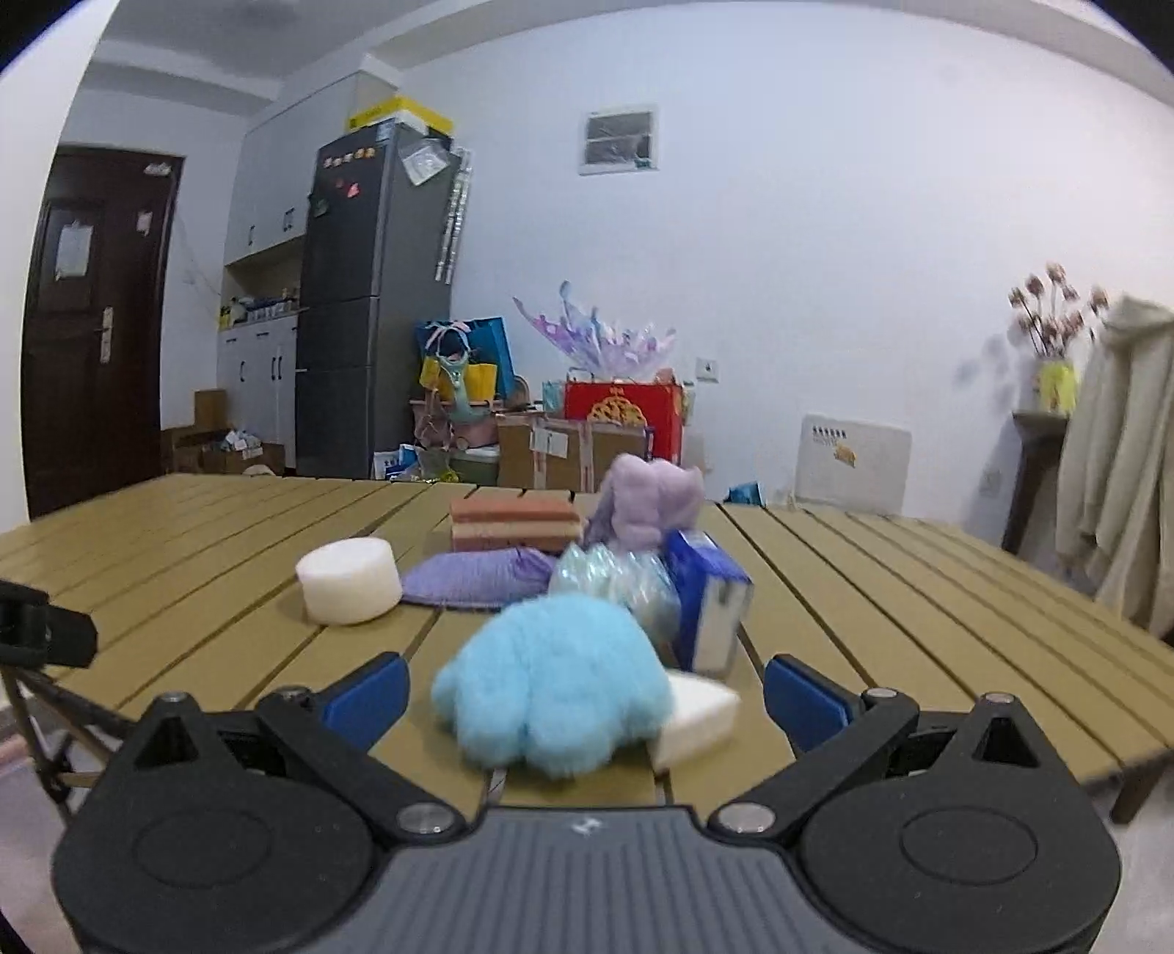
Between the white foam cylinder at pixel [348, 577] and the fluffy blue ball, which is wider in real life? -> The fluffy blue ball
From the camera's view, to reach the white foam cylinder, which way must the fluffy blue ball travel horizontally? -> Left
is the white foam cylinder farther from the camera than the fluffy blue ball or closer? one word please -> Farther
